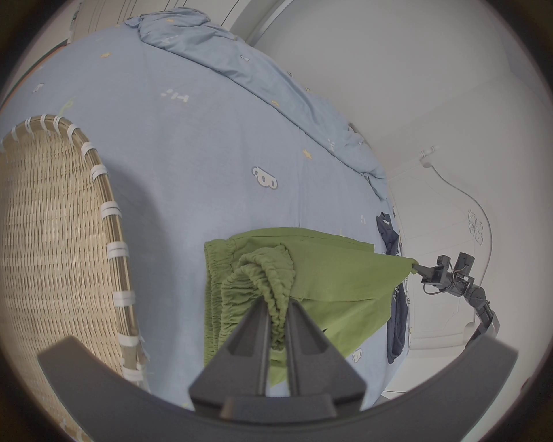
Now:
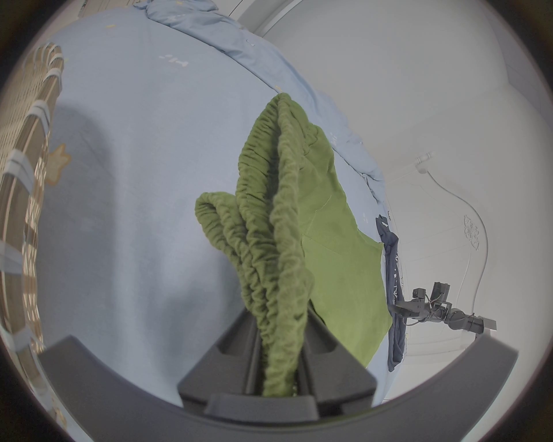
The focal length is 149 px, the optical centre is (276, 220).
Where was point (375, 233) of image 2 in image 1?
[374, 234]
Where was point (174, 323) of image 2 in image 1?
[205, 314]
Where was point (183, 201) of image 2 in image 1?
[205, 234]
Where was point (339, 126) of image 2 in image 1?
[337, 131]
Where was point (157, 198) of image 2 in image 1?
[187, 235]
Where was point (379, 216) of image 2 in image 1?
[381, 213]
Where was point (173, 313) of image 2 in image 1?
[204, 308]
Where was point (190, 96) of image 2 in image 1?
[196, 138]
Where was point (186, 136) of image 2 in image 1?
[199, 180]
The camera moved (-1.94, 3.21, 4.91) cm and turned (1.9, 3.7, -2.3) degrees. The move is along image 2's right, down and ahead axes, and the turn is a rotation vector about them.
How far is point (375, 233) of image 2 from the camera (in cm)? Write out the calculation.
Match in image 1: (374, 234)
Lens distortion: too large to triangulate
Depth ≈ 50.3 cm
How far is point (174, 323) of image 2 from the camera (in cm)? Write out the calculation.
Match in image 1: (205, 314)
Lens distortion: too large to triangulate
Depth ≈ 7.3 cm
